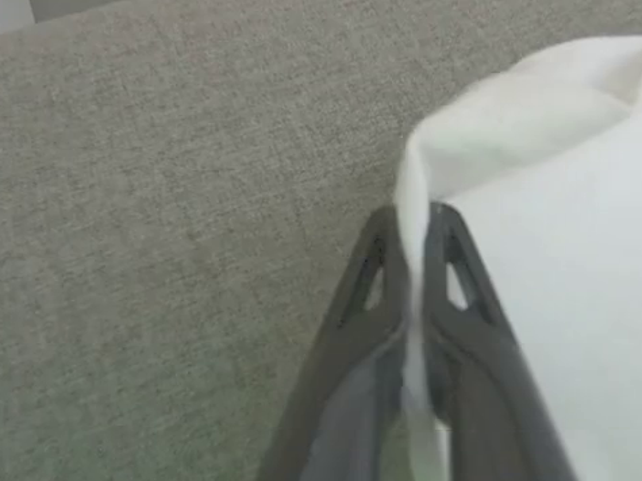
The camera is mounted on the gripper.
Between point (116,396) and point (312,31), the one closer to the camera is point (116,396).
